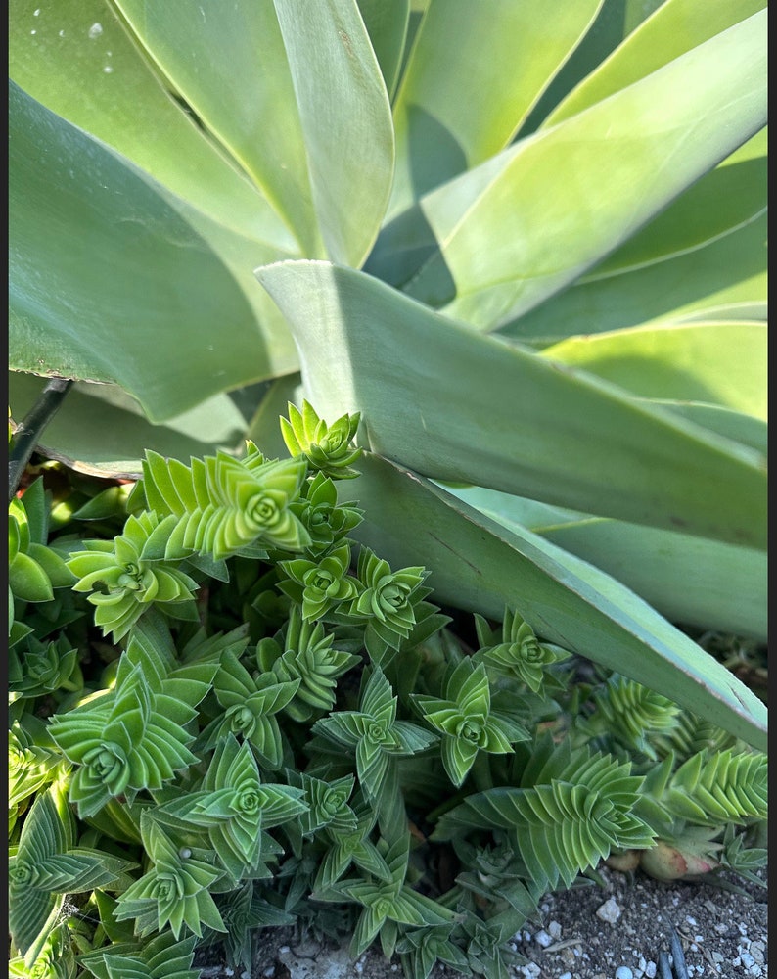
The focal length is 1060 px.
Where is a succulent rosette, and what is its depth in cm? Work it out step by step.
Position in the image: (130, 574)
Edge pixels: (92, 604), (174, 522)
Size in pixels = sqrt((174 - 92)^2 + (604 - 522)^2) = 116 px
Real size: about 5.5 cm
Distance = focal length * real size / size in pixels = 1060 * 5.5 / 116 = 50.3 cm
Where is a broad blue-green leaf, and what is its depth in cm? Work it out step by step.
Position in the image: (507, 411)
Edge pixels: (260, 278), (761, 521)
Size in pixels = sqrt((761 - 260)^2 + (521 - 278)^2) = 557 px
Real size: about 24.7 cm
Distance = focal length * real size / size in pixels = 1060 * 24.7 / 557 = 47.0 cm
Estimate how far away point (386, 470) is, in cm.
58.8
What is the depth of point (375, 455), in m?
0.589
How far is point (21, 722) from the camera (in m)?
0.549
